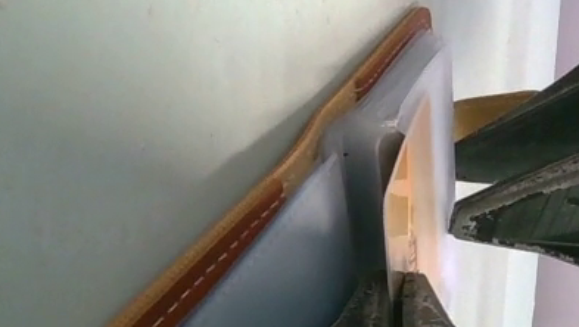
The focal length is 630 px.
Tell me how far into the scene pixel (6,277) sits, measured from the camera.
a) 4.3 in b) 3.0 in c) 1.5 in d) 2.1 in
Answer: b) 3.0 in
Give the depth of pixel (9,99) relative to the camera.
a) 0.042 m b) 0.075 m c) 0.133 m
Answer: b) 0.075 m
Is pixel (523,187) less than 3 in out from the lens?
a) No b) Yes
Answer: a) No
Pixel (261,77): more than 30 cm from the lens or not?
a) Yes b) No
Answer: b) No
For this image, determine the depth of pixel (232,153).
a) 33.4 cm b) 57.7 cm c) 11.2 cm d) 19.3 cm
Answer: c) 11.2 cm
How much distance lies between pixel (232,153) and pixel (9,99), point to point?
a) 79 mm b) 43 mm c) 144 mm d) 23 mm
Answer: b) 43 mm
